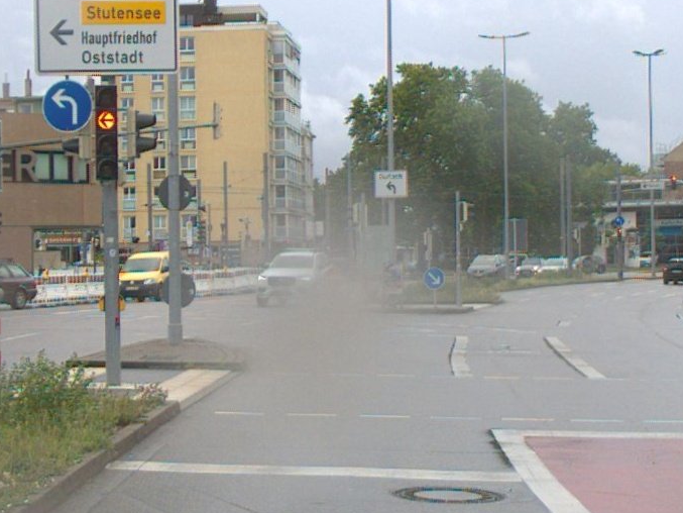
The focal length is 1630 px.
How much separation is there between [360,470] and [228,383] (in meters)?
8.68

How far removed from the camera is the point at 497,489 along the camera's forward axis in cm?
1114

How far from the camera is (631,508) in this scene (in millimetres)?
10320

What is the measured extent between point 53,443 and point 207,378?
33.8 feet

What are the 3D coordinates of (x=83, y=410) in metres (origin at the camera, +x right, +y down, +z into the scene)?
(-2.00, 1.14, 12.58)

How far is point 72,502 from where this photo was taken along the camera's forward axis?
32.9ft

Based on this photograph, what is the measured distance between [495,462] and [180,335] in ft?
49.3

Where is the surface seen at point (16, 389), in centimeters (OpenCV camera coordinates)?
(-260, 102, 1299)

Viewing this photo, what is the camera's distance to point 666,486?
444 inches

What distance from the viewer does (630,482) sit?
1163cm

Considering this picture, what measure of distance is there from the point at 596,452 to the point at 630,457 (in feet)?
1.63

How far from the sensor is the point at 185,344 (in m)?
26.7

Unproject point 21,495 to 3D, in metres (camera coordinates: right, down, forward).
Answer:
(-1.84, 1.31, 9.34)

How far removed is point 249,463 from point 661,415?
19.5 ft

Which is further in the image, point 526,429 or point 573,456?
point 526,429

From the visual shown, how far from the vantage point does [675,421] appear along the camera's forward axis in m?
15.9

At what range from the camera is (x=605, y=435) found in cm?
1458

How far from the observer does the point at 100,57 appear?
19.3 metres

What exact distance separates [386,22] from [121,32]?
2911 centimetres
